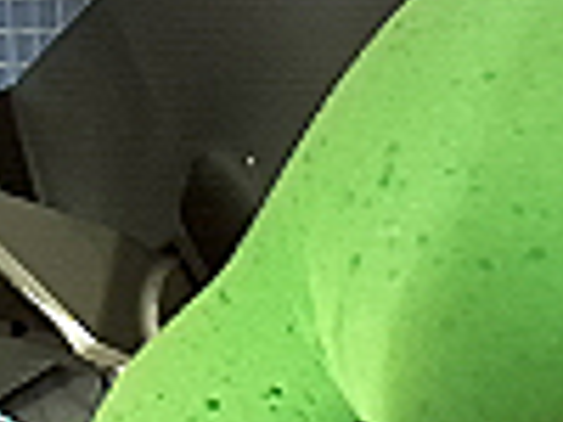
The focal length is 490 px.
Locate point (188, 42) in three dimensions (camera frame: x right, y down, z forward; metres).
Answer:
(-0.064, -0.117, 0.345)

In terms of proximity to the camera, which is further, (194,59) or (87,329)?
(194,59)

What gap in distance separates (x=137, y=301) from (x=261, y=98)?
147mm

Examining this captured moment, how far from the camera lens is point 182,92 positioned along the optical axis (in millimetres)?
352

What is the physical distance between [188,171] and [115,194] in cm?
11.9

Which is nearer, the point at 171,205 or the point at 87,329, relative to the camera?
the point at 87,329

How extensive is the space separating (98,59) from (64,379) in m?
0.28

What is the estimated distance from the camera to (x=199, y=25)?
1.116 ft

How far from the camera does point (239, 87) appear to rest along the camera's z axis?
330 mm

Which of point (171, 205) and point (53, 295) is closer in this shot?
point (53, 295)

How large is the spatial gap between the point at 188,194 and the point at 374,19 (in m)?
0.16

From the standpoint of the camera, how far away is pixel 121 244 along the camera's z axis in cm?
29.1

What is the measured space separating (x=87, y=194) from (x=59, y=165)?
0.151 feet

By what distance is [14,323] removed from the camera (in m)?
0.25

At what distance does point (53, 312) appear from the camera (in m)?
0.25

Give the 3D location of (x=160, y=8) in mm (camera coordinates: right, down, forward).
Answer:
(-85, -143, 353)

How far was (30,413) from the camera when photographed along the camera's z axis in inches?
11.50

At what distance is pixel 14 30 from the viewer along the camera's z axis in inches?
30.06

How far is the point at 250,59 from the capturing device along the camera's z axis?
1.061 ft

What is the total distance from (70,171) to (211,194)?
7.53 inches

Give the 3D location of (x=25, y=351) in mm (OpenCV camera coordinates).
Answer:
(-127, 70, 253)
